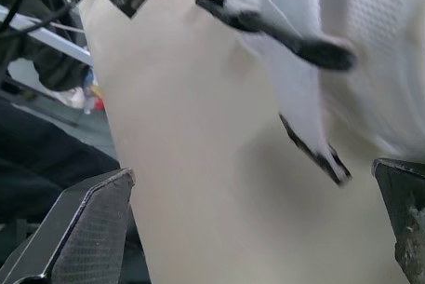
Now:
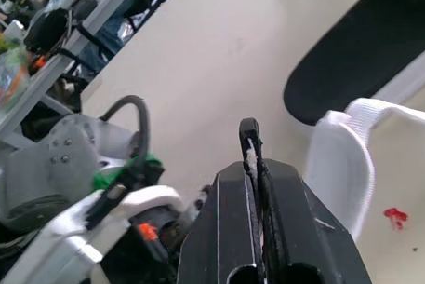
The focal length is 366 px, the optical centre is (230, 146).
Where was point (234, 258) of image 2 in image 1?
on the gripper
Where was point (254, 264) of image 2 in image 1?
on the gripper
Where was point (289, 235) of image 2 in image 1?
on the gripper
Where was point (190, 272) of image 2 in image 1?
on the gripper
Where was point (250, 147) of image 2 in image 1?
on the gripper
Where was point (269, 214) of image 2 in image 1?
on the gripper
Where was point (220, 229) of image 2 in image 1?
on the gripper
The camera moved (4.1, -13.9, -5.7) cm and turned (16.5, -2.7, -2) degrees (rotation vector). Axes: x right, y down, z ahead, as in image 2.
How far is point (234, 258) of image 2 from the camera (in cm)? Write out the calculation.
Match in image 1: it moves with the camera, so can't triangulate
Estimated depth ≈ 6.2 cm
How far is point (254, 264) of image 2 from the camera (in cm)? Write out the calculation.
Match in image 1: it moves with the camera, so can't triangulate
Estimated depth ≈ 6.2 cm
